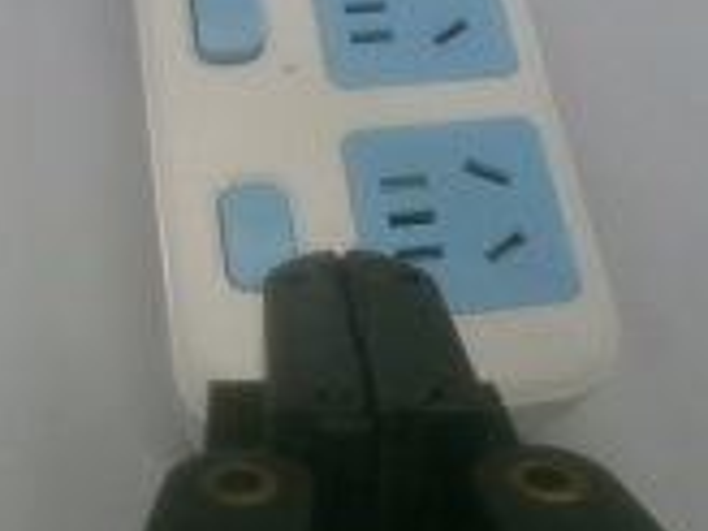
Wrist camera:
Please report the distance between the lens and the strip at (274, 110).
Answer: 16.1 centimeters
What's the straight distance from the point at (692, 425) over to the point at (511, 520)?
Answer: 12.3 centimeters
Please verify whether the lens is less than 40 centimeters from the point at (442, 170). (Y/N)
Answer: Y
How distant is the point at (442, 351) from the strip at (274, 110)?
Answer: 8.1 centimeters
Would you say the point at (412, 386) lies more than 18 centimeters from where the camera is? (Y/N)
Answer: N
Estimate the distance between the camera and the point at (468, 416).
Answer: 8.2 centimeters
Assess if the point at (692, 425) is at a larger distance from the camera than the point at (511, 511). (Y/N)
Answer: Y
